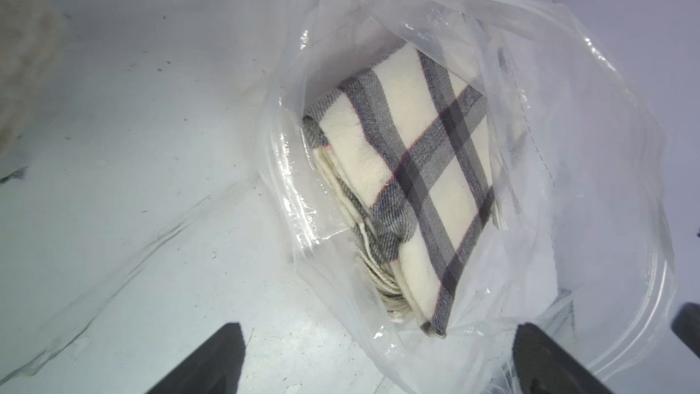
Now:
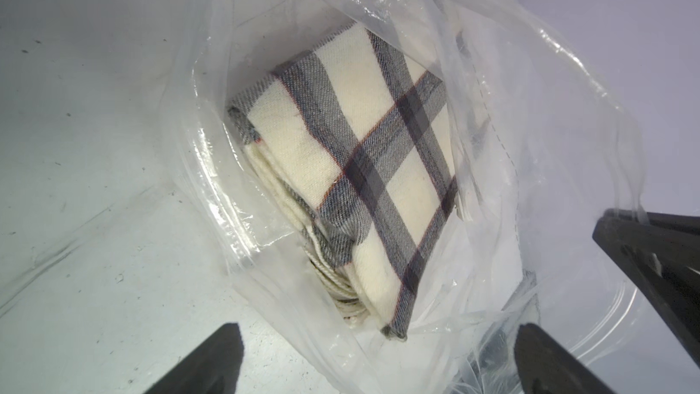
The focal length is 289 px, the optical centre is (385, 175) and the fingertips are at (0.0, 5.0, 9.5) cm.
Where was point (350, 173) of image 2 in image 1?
[399, 177]
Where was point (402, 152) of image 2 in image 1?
[444, 160]
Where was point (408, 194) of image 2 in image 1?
[449, 200]
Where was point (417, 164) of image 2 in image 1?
[457, 172]
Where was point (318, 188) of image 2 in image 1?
[372, 189]
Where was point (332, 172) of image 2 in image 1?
[385, 176]
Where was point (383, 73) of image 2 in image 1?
[429, 87]
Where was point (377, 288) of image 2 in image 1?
[420, 285]
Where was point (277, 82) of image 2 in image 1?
[343, 95]
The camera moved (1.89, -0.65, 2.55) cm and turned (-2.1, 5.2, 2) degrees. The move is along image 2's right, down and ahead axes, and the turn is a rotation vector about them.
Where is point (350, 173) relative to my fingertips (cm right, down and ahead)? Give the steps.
Same point in image 1: (399, 177)
Lens distortion: small
Without the rotation = (399, 177) rotated by (2.1, -5.2, -2) degrees = (373, 166)
Parallax in x = 373 - 350 = 23 px
Pixels from centre = 373 - 385 = -12 px
Depth = (focal length * move right - pixels from centre * move ahead) / parallax = (289 * 1.89 - (-12) * 2.55) / 23 = (546.21 - (-30.6)) / 23 = 576.81 / 23 = 25.1 cm
Right of the camera = (x - centre x) * depth / focal length = (350 - 385) * 25.1 / 289 = -3.0 cm
Down from the camera = (y - centre y) * depth / focal length = (173 - 175) * 25.1 / 289 = -0.2 cm
From the fingertips = (right, down, depth) - fingertips = (-3.0, -0.2, 25.1) - (0.0, 5.0, 9.5) = (-3.0, -5.2, 15.6) cm
Between the fingers? no
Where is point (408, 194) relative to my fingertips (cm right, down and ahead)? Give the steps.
Same point in image 1: (449, 200)
Lens distortion: small
Without the rotation = (449, 200) rotated by (2.1, -5.2, -2) degrees = (422, 187)
Parallax in x = 422 - 408 = 14 px
Pixels from centre = 422 - 385 = 37 px
Depth = (focal length * move right - pixels from centre * move ahead) / parallax = (289 * 1.89 - 37 * 2.55) / 14 = (546.21 - 94.35) / 14 = 451.86 / 14 = 32.3 cm
Right of the camera = (x - centre x) * depth / focal length = (408 - 385) * 32.3 / 289 = 2.6 cm
Down from the camera = (y - centre y) * depth / focal length = (194 - 175) * 32.3 / 289 = 2.1 cm
From the fingertips = (right, down, depth) - fingertips = (2.6, 2.1, 32.3) - (0.0, 5.0, 9.5) = (2.6, -2.9, 22.8) cm
Between the fingers? no
